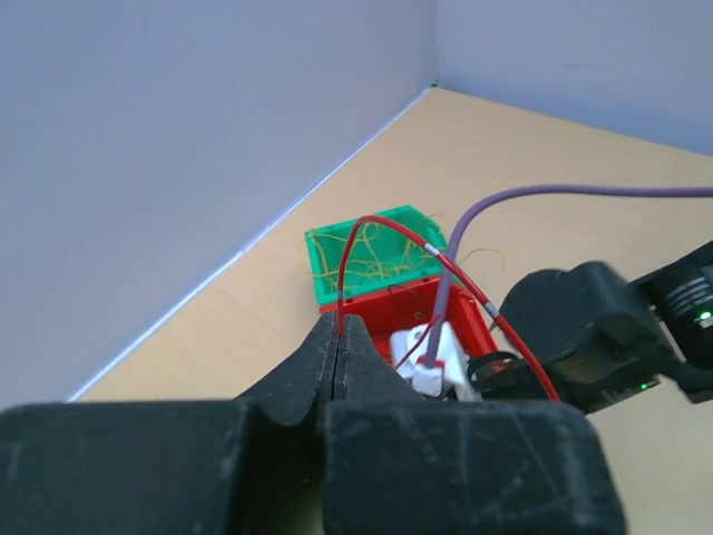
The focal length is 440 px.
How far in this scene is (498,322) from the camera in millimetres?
267

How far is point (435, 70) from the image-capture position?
0.882 meters

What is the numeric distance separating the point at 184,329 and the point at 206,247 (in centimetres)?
11.8

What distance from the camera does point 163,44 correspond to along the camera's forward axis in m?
0.448

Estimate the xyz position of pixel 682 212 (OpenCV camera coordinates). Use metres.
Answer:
(0.443, -0.084, 0.592)

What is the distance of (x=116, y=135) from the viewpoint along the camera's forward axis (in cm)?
45.2

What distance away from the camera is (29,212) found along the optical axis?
420 mm

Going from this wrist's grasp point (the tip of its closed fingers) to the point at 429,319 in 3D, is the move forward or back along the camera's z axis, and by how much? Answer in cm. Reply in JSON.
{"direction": "forward", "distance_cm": 38.4}

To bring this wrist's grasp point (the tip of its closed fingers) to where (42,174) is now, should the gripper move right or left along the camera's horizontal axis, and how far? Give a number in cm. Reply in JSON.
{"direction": "left", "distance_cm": 29.8}

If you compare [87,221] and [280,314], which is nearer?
[87,221]

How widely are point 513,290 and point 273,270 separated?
420mm

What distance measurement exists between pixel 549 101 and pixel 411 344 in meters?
0.667

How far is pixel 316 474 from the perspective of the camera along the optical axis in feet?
0.208

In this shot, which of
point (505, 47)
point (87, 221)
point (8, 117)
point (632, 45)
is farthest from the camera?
point (505, 47)

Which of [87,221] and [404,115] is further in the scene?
[404,115]

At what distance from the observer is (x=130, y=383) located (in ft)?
1.792

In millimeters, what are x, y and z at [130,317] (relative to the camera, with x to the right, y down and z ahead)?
(-300, 57, 569)

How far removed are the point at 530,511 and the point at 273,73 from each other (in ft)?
2.062

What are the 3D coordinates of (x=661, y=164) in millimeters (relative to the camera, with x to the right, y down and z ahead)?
(459, -166, 656)

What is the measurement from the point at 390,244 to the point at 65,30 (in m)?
0.405

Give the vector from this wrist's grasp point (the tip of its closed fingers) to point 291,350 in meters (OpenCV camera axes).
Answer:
(-0.080, 0.080, 0.395)

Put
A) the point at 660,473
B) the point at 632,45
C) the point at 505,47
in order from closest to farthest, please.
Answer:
the point at 660,473, the point at 632,45, the point at 505,47

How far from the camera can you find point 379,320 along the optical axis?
51.2cm

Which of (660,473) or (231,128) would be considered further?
(231,128)

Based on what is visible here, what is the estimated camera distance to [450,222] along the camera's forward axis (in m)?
0.642

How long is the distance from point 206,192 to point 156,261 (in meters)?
0.111

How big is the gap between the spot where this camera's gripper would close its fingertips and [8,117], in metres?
0.403
